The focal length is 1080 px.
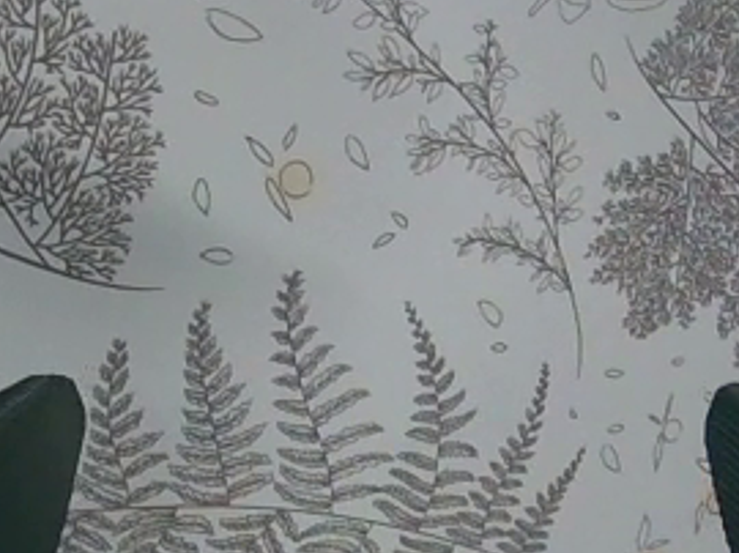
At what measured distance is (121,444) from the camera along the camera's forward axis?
20.9cm

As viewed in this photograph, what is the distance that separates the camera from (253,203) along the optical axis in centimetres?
20.9

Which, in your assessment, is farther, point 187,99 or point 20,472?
point 187,99

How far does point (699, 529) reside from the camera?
11.66 inches

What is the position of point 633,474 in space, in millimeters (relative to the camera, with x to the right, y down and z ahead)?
(69, 52, 278)

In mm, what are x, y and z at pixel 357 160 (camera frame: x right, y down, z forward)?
(-2, -23, 217)

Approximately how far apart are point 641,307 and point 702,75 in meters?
0.058

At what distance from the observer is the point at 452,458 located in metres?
0.248

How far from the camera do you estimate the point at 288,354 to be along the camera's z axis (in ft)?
0.725

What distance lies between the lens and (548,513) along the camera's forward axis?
26.7cm

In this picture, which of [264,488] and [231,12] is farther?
[264,488]

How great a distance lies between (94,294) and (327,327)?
0.161ft

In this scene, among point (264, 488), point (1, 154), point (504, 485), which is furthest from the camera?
point (504, 485)

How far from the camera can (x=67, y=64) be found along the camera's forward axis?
18.6 cm

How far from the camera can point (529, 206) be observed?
0.240 meters

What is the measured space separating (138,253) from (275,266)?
2.8 centimetres

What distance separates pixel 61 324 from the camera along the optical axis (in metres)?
0.197

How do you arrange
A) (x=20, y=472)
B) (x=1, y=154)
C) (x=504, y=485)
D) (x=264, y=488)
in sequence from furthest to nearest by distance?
1. (x=504, y=485)
2. (x=264, y=488)
3. (x=1, y=154)
4. (x=20, y=472)

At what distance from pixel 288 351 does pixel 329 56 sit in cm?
6.0

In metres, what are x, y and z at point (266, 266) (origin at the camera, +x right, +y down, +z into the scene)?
(-0.020, -0.002, 0.214)

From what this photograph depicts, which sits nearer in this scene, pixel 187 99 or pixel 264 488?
pixel 187 99

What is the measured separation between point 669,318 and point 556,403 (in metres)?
0.038

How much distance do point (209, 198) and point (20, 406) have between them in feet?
0.264
